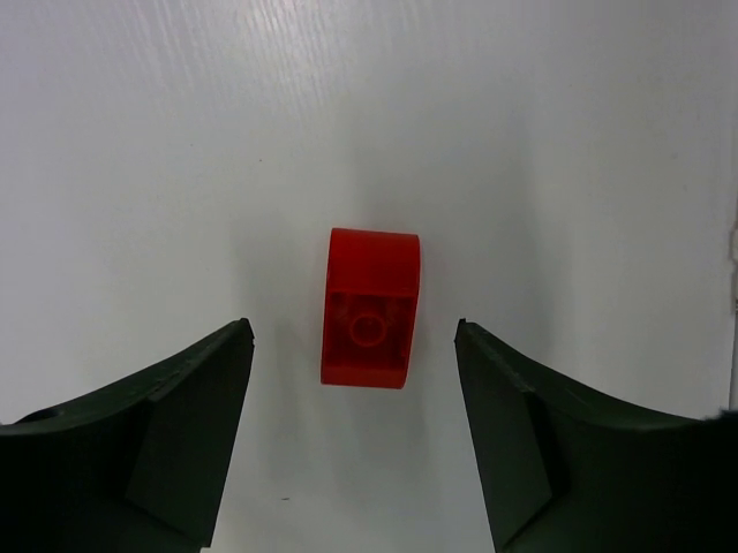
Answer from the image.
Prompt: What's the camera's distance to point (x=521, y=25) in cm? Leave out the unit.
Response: 14

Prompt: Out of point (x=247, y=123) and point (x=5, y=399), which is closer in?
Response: point (x=247, y=123)

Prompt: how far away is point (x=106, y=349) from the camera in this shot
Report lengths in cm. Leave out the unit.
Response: 18

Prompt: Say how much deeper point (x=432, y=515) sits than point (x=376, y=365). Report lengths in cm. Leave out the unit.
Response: 6

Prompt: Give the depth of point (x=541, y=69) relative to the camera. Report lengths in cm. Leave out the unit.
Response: 15

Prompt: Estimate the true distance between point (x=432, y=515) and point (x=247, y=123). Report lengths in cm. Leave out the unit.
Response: 20

